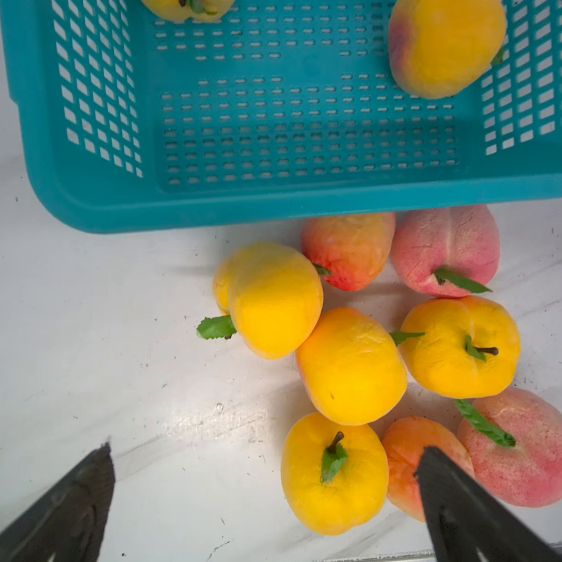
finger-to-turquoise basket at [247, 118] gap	0.242 m
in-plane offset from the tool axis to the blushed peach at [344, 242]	0.059 m to the right; 0.016 m up
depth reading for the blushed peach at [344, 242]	0.207 m
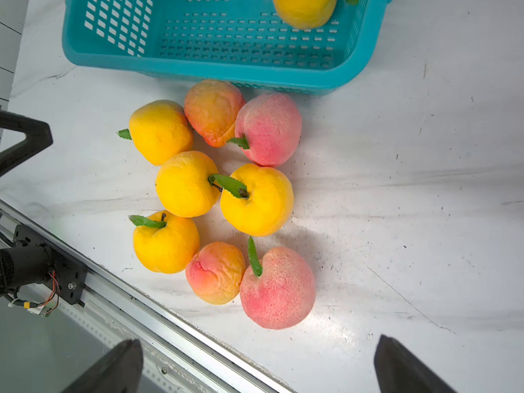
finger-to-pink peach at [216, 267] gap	0.178 m
